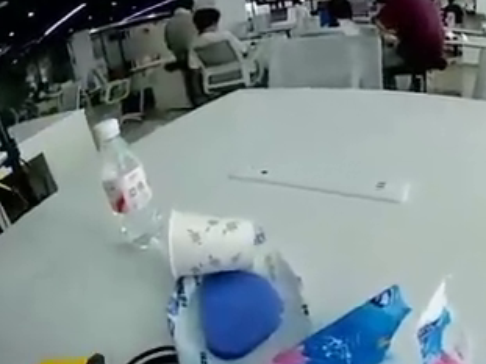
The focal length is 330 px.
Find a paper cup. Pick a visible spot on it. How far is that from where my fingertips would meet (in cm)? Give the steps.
Where the fingertips would meet: pixel (319, 346), depth ≈ 12.8 cm
Paper cup: pixel (205, 244), depth ≈ 31.4 cm
Forward = object depth − fingertip depth = 31.4 − 12.8 = 18.6 cm
Right of the fingertips ≈ -9.6 cm
Down from the fingertips ≈ -2.3 cm
Distance = √(forward² + right² + down²) = √(18.6² + (-9.6)² + (-2.3)²) = 21.1 cm
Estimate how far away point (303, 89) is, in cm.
107.8
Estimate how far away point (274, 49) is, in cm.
122.0
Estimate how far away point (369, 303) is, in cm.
25.7
